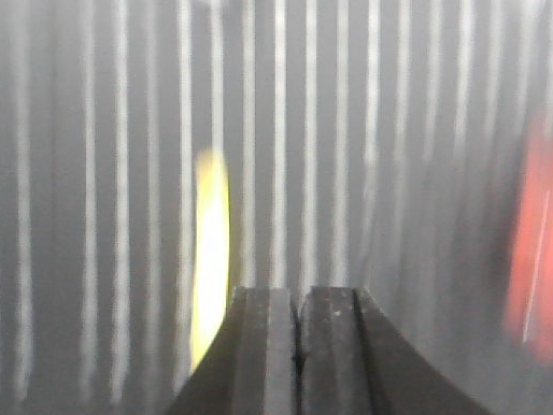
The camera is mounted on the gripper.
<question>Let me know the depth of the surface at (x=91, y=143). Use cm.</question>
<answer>28.0 centimetres</answer>
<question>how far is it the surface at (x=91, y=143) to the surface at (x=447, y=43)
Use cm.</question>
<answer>19.3 centimetres</answer>
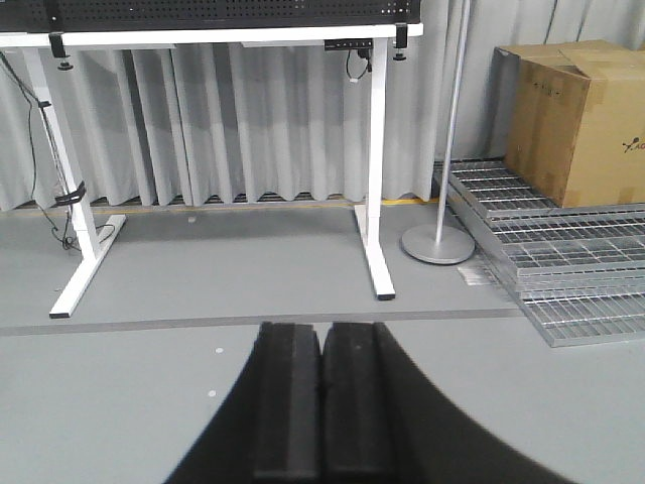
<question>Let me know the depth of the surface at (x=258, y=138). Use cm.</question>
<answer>217.1 centimetres</answer>
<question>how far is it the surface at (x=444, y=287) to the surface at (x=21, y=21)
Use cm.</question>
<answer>145.9 centimetres</answer>
